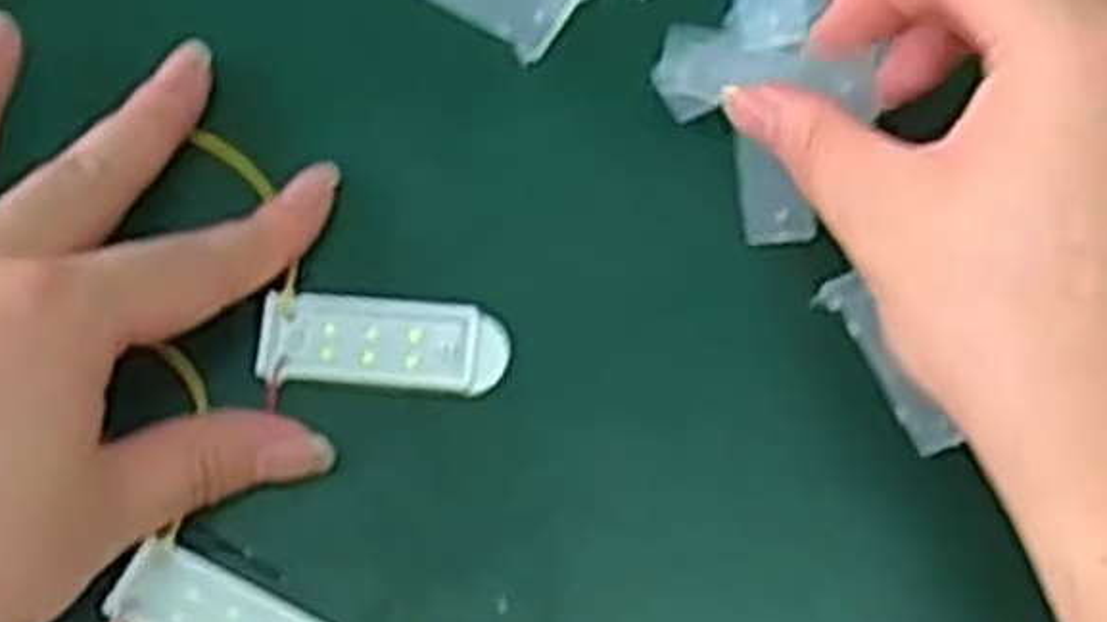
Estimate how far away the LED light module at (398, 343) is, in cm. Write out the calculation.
Endpoints: (259, 335), (510, 354)
Real span ≈ 6.1 cm
Apparent span = √((510 − 259)² + (354 − 335)²) = 252 px
Focal length ≈ 1540 px
Distance = focal length × real span / apparent span = 1540 × 6.1 / 252 = 37.3 cm
